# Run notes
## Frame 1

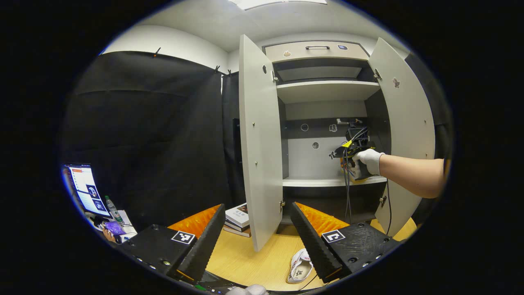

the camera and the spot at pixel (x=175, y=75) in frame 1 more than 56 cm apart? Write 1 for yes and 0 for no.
1
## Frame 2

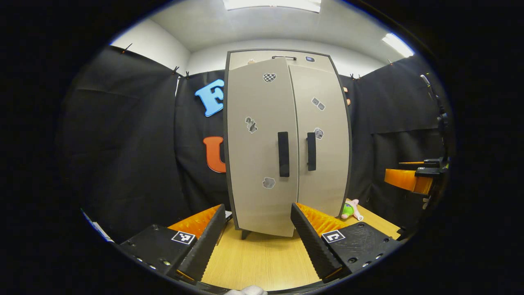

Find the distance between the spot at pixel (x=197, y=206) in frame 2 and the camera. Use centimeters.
102.3 cm
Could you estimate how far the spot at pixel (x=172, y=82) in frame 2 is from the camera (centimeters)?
87.4 cm
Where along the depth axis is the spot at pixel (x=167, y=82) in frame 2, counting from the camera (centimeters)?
81.5 cm
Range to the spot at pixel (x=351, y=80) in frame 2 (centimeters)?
86.1 cm
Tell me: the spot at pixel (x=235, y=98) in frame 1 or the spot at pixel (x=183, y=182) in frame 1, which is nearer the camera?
the spot at pixel (x=183, y=182) in frame 1
